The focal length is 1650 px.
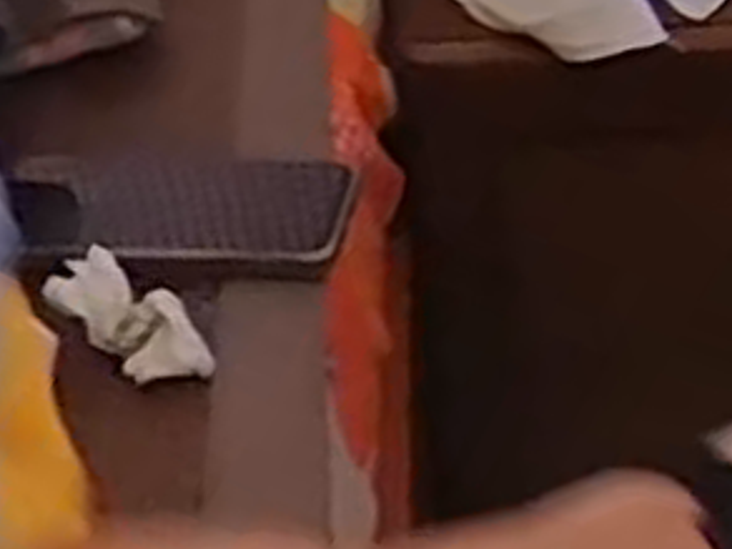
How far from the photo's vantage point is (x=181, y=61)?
39.88 inches

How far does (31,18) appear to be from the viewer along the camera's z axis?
81.0 centimetres

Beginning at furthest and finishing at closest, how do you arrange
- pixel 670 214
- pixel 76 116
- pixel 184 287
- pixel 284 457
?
pixel 670 214 → pixel 76 116 → pixel 184 287 → pixel 284 457

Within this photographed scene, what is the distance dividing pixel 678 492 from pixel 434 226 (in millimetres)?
610

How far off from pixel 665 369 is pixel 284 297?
1.398 ft

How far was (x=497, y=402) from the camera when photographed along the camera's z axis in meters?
1.048

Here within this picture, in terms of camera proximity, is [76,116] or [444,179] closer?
[76,116]

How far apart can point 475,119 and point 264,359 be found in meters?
0.335

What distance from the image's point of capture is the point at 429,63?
91.5 centimetres

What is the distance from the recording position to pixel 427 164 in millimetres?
955

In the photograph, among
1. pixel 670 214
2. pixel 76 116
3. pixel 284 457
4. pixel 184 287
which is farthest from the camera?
pixel 670 214

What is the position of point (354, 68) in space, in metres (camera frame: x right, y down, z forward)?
(-0.006, -0.105, 0.841)

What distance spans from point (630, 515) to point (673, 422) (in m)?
0.689

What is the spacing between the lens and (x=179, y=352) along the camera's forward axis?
2.083ft

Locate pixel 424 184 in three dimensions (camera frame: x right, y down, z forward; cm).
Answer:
(3.4, -5.3, 96.5)

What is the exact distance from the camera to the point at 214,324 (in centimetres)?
65.6

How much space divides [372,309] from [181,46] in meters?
0.259

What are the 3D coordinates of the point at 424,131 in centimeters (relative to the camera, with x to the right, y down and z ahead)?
(3.4, -8.2, 94.2)

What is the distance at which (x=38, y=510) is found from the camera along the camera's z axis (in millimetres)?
280

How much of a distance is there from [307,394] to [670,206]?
1.284 ft

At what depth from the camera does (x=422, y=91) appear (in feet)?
3.027

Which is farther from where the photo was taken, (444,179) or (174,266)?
(444,179)

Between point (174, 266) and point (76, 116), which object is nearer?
point (174, 266)
